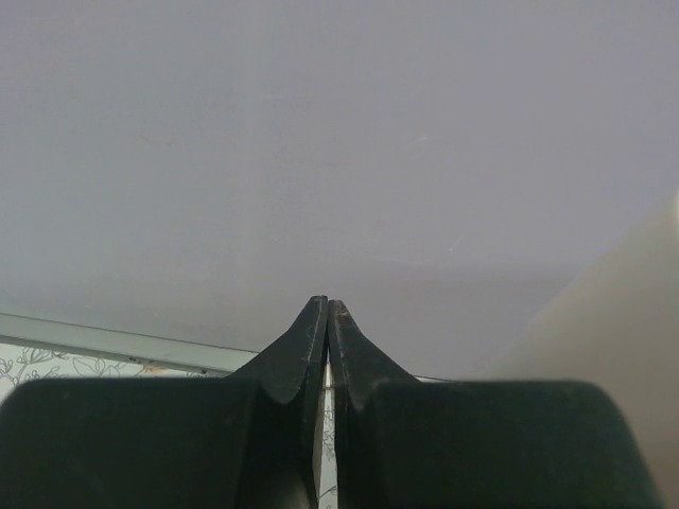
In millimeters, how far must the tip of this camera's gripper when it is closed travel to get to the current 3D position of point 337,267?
128

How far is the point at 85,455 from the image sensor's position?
0.03 m

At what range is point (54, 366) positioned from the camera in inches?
11.92

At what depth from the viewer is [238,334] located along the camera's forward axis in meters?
0.34

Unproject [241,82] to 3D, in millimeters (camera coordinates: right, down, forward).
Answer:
(-40, -78, 184)

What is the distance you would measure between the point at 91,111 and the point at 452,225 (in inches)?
7.84

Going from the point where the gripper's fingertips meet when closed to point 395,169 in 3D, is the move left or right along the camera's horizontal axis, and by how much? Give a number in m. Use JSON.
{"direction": "right", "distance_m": 0.034}

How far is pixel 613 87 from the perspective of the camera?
0.17 meters

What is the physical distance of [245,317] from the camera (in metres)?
0.32

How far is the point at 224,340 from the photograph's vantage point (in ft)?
1.13

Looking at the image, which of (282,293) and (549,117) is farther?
(282,293)

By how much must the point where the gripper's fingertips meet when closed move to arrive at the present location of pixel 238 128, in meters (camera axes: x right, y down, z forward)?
(-0.044, -0.081, 0.053)

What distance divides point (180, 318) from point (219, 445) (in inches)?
12.55

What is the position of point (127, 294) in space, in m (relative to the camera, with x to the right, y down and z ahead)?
(-0.152, 0.027, 0.310)

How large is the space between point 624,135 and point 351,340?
177mm

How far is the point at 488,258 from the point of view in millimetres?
263

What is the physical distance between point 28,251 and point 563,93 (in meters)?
0.33

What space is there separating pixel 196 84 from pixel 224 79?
1.3 cm

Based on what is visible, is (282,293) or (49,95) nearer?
(49,95)

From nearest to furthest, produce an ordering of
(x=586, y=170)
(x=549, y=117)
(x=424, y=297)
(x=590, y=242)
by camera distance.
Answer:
(x=549, y=117) → (x=586, y=170) → (x=590, y=242) → (x=424, y=297)

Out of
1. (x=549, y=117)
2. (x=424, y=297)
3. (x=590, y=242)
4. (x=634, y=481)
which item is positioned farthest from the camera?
(x=424, y=297)

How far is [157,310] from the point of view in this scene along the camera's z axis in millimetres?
321

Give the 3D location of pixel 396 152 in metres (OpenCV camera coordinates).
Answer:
(0.032, -0.053, 0.207)

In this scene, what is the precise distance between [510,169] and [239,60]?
141mm

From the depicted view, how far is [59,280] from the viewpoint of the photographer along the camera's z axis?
0.996 ft

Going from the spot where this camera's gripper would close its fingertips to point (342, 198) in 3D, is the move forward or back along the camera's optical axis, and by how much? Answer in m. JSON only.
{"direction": "forward", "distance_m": 0.082}

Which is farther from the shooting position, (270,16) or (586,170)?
(586,170)
